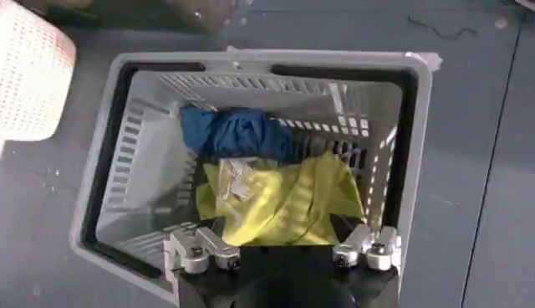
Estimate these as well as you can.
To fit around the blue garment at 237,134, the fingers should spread 8.7 cm.
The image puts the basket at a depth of 32.6 cm.
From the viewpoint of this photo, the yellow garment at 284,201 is 44.4 cm away.
